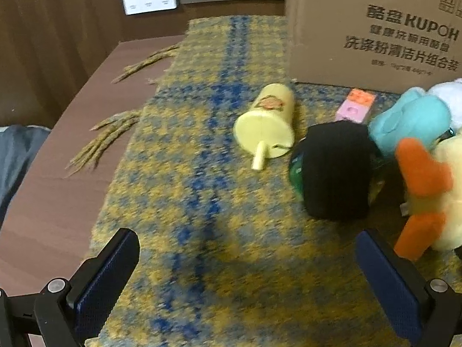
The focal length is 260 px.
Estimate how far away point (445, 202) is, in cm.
10.9
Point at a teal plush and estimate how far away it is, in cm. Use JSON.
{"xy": [420, 115], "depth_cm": 14.1}
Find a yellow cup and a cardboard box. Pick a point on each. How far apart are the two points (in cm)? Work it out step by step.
Yellow cup: at (263, 130), depth ≈ 18.3 cm
Cardboard box: at (377, 18), depth ≈ 18.9 cm
Gap in the image plane ≈ 14.6 cm
Depth gap = 18.9 - 18.3 = 0.6 cm
Distance = sqrt(gap in the image plane^2 + depth gap^2) = sqrt(14.6^2 + 0.6^2) = 14.6 cm
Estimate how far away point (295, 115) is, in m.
0.226
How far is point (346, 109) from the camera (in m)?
0.180
